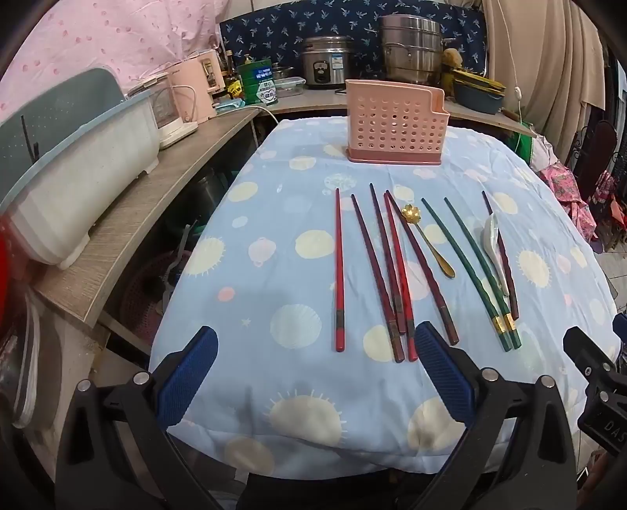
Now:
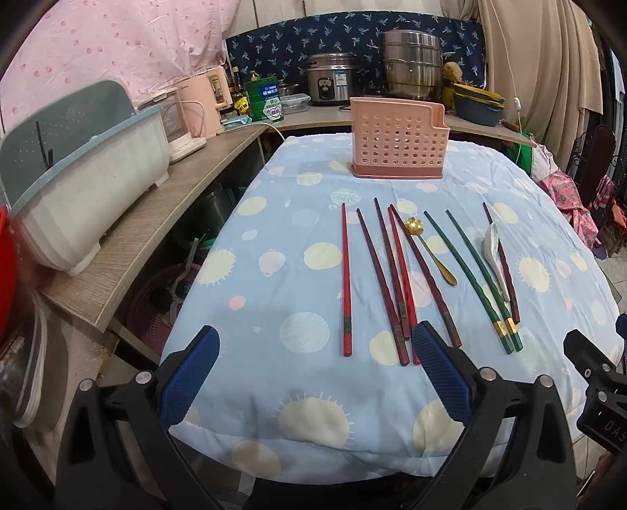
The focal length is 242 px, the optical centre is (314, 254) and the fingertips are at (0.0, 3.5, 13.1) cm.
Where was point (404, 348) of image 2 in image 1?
[399, 344]
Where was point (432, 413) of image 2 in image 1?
[427, 413]
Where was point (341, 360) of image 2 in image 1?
[334, 356]
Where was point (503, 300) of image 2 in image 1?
[502, 295]
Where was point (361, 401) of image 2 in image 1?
[355, 400]
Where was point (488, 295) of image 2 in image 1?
[486, 289]
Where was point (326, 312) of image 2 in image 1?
[318, 305]
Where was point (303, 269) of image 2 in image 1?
[295, 258]
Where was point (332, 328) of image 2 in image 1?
[324, 321]
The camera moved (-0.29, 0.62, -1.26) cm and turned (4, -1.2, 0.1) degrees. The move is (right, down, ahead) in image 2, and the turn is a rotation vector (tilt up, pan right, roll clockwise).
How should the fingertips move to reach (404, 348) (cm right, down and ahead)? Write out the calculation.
Match in image 1: (399, 344)
Lens distortion: too large to triangulate
Depth: about 19.9 cm
Right of the camera: about 8.3 cm
Down from the camera: about 8.6 cm
From the fingertips = (right, down, depth) - fingertips = (8.3, 8.6, 19.9) - (0.0, 3.5, 13.1) = (8.3, 5.1, 6.8) cm
Would the fingertips close on that exact spot? no
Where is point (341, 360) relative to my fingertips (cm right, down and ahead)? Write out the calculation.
Match in image 1: (334, 356)
Lens distortion: too large to triangulate
Depth: about 20.3 cm
Right of the camera: about 2.5 cm
Down from the camera: about 9.6 cm
From the fingertips = (right, down, depth) - fingertips = (2.5, 9.6, 20.3) - (0.0, 3.5, 13.1) = (2.5, 6.1, 7.2) cm
Would the fingertips close on that exact spot? no
